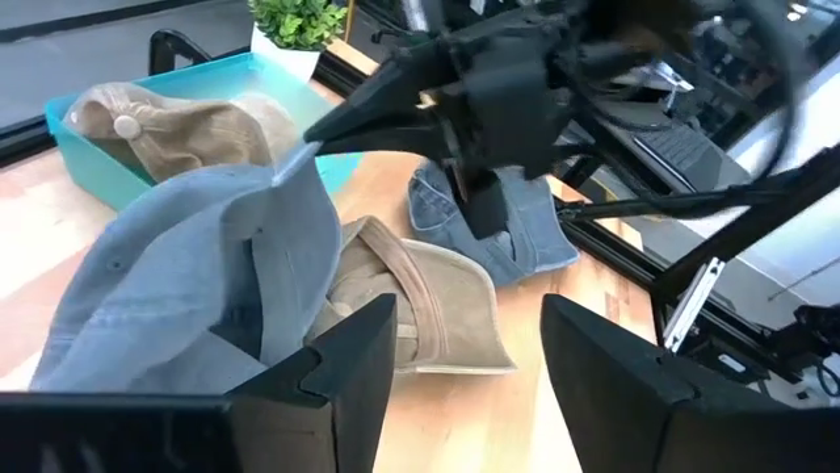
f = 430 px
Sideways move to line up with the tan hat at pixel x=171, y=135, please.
Left 20.9 centimeters
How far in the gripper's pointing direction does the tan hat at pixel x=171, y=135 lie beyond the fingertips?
24.1 centimeters
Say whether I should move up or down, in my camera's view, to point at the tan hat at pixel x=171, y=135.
Up
